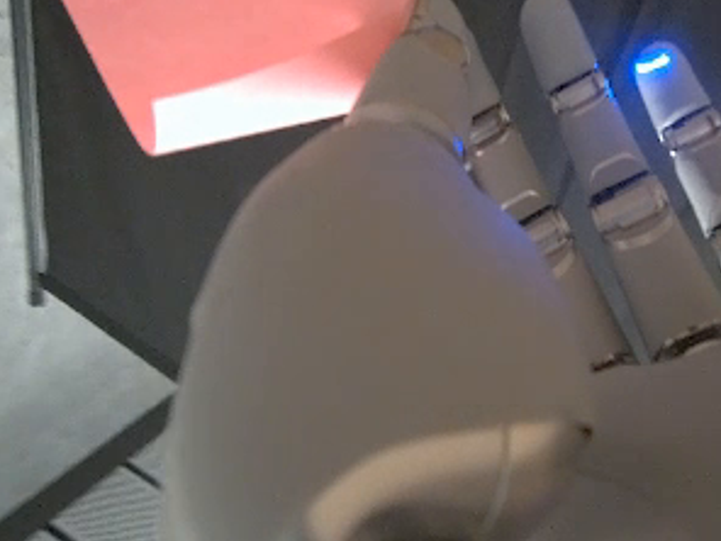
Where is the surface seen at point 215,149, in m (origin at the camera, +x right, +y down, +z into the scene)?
(-0.168, -0.139, 0.721)

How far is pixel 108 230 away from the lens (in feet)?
2.910

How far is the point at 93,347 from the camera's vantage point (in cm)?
135.2

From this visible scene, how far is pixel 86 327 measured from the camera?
1296 mm

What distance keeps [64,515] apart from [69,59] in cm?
104.2

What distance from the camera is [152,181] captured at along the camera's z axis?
80.3 centimetres

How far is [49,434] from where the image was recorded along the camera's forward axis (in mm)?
1390

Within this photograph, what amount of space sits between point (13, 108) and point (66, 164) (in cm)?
14.4

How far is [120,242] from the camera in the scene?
882 mm

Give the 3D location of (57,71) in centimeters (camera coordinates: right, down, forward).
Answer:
(-39.1, -24.9, 82.8)

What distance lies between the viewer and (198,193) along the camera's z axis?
2.498ft

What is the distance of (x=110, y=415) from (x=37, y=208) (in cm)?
71.7

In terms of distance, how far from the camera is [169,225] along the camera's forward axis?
32.03 inches

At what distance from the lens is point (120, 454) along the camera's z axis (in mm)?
1600

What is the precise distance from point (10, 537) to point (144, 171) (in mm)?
977

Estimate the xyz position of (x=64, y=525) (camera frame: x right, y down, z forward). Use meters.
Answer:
(-0.636, 0.522, 1.450)
